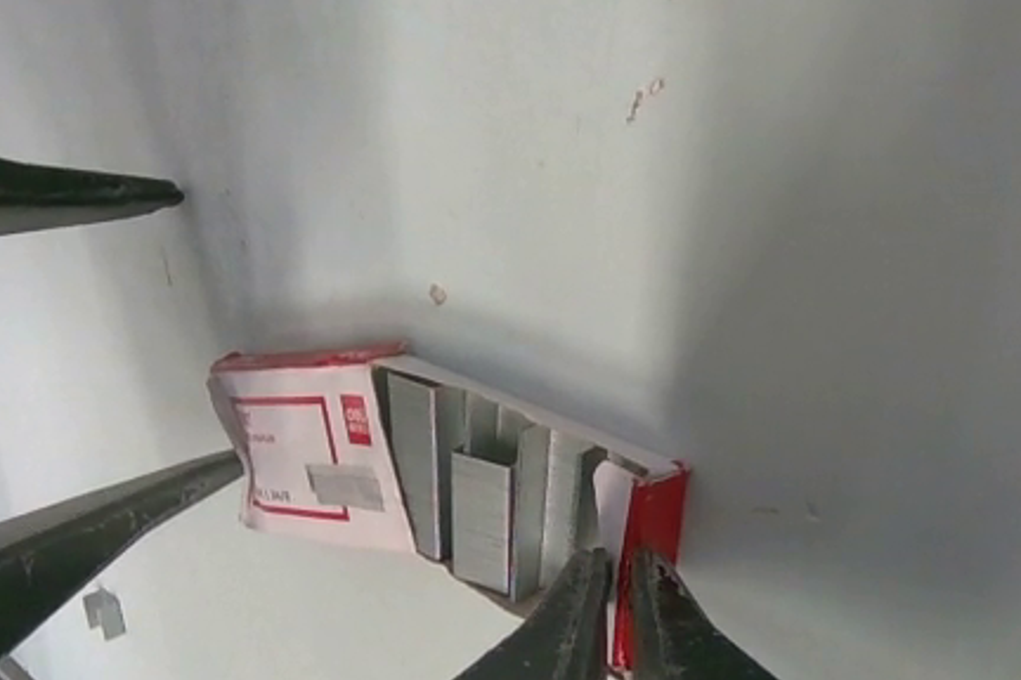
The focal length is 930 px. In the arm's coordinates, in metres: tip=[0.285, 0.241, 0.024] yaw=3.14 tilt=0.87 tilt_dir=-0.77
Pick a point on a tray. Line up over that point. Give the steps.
Tray: pixel (655, 532)
Spot straight below the gripper: (643, 541)
Gap right in the picture ≈ 0.008 m
Gap up in the picture ≈ 0.006 m
Picture right, in the arm's axes = (cos(yaw), sin(yaw)) = (cos(3.14), sin(3.14)) = (-1.000, 0.002)
Picture up, in the arm's axes = (-sin(yaw), cos(yaw)) = (-0.002, -1.000)
Move = gap right × picture right + gap up × picture up = 0.008 × (-1.000, 0.002) + 0.006 × (-0.002, -1.000) = (-0.008, -0.006) m
Goal = tip + move = (0.285, 0.241) + (-0.008, -0.006) = (0.277, 0.235) m
Distance to move = √((-0.008)² + (-0.006)²) = 0.010 m
Lined up to begin with (within 0.02 m)? 0.010 < 0.02, so yes
